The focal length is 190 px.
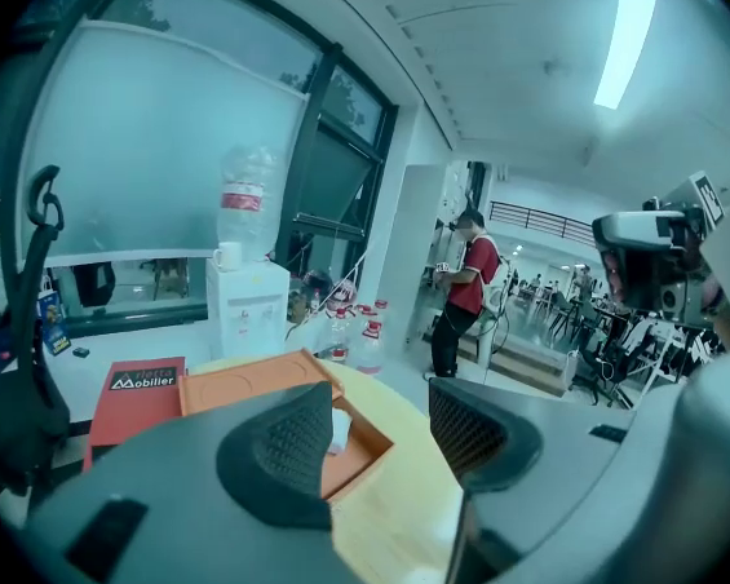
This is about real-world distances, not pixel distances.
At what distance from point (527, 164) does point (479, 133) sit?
791 millimetres

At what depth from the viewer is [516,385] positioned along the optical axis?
158.2cm

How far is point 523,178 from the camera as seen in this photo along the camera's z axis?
5.916 meters

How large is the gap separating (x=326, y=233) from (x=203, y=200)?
93.0 cm

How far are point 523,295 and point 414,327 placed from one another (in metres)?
6.182

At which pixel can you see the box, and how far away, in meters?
(251,386), 0.276 meters

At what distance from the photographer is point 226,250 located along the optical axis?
1.999 ft

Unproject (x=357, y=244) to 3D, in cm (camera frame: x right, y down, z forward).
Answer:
(-8.3, -49.7, 201.8)

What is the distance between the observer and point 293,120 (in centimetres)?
108.6

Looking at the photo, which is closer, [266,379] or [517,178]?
[266,379]

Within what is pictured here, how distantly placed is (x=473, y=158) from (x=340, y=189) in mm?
2165

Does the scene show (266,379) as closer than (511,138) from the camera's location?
Yes

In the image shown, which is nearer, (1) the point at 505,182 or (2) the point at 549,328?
(2) the point at 549,328

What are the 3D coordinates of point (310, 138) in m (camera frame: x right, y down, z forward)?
(-0.400, -1.093, 1.166)

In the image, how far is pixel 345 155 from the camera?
1.525 meters

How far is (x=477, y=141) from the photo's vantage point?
7.162 feet

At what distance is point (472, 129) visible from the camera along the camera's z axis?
199.0 centimetres

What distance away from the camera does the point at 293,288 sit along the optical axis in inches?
76.53
